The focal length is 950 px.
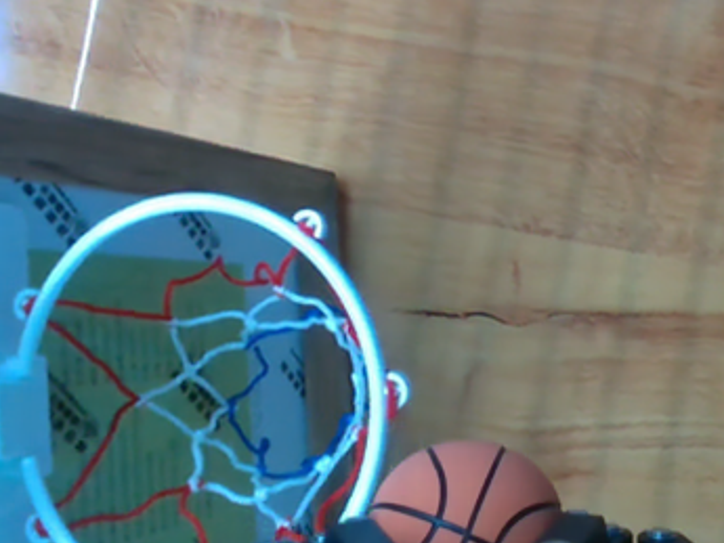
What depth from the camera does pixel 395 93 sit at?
1.873ft

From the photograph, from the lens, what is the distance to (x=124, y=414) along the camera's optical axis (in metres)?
0.404

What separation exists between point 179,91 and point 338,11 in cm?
10.6

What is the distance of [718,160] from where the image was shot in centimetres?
54.6

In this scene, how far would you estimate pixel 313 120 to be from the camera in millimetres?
575

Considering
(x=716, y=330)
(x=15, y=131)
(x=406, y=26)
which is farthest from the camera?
(x=406, y=26)

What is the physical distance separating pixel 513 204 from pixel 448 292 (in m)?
0.065

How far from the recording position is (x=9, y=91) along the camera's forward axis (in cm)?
59.4

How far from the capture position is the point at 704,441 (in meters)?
0.534

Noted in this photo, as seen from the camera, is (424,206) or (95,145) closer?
(95,145)

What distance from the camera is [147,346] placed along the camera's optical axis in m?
0.414

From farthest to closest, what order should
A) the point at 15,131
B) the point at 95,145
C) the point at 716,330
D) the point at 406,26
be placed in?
the point at 406,26 > the point at 716,330 > the point at 95,145 > the point at 15,131

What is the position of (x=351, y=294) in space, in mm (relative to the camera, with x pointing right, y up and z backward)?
(-3, -8, -317)

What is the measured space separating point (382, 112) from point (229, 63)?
96 mm

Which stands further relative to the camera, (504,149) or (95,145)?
(504,149)

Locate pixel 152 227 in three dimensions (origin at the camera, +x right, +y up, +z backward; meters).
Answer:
(-0.088, 0.019, -0.419)

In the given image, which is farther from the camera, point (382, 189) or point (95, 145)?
point (382, 189)

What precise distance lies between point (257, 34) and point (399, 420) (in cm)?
24.6

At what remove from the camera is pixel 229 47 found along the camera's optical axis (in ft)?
1.916

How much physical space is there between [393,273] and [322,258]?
0.243 metres

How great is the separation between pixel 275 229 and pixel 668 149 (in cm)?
31.4

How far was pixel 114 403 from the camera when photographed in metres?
0.400

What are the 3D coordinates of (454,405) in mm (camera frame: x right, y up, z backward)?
(54, -79, -551)
